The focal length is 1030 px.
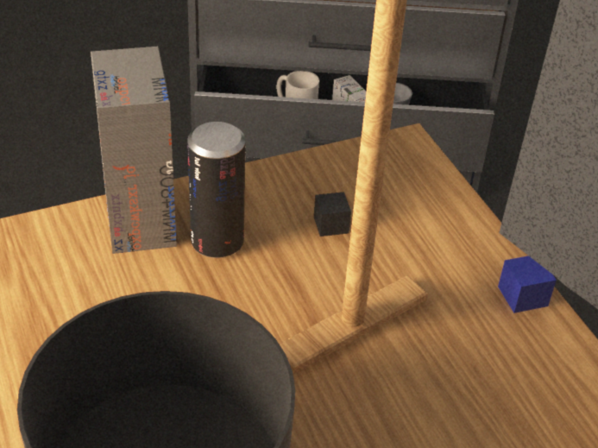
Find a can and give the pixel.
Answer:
(217, 188)

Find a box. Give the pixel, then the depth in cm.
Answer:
[135,148], 92.7 cm

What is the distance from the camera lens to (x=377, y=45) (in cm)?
73.9

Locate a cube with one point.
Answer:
(332, 214)

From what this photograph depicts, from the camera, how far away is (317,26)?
6.595ft

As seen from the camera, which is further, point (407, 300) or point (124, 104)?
point (407, 300)

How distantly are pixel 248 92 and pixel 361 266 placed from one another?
141.6 centimetres

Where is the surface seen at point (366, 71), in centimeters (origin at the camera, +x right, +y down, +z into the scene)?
(13.6, -30.9, 207.5)

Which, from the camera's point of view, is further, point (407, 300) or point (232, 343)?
point (407, 300)

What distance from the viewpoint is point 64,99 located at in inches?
100.39

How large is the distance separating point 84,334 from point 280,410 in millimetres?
166

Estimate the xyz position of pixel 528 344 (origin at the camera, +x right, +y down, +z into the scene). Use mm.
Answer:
(211, 111, 947)

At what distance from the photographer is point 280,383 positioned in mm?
792

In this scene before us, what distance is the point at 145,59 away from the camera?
0.947 m

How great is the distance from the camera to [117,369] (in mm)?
857

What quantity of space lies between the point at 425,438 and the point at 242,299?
22.2cm

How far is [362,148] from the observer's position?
31.69 inches

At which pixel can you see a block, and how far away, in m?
(525, 284), 0.954 m

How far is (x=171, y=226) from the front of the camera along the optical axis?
1.001m

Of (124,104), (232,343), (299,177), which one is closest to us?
(232,343)

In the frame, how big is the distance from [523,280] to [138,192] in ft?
1.211
